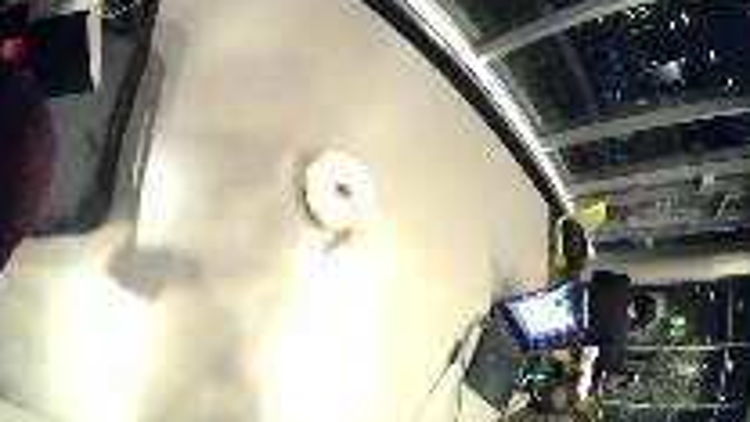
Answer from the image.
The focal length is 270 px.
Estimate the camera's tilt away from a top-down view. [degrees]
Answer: About 41 deg.
